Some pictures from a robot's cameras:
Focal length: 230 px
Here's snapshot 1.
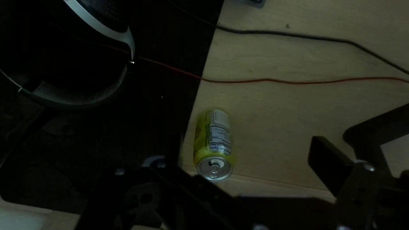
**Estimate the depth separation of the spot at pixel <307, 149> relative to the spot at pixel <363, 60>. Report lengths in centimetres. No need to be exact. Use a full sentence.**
The range offset of the spot at pixel <307, 149> beyond the spot at pixel <363, 60> is 11 cm.

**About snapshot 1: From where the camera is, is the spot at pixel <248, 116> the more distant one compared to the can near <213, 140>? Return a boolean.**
True

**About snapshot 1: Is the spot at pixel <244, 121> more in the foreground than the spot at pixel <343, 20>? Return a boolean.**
False

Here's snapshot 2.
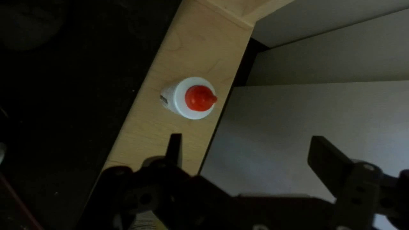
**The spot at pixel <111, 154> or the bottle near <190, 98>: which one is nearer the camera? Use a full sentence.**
Depth-wise, of the spot at pixel <111, 154> and the bottle near <190, 98>, the nearer is the bottle near <190, 98>.

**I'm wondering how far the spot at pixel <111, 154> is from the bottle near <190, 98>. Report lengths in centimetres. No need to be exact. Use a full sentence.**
The distance separating the bottle near <190, 98> and the spot at pixel <111, 154> is roughly 16 cm.

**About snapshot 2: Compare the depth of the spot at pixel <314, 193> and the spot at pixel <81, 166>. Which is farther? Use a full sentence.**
Depth comparison of the spot at pixel <314, 193> and the spot at pixel <81, 166>: the farther is the spot at pixel <314, 193>.

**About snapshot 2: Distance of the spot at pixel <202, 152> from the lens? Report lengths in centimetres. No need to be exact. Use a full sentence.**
The camera depth at the spot at pixel <202, 152> is 33 cm.

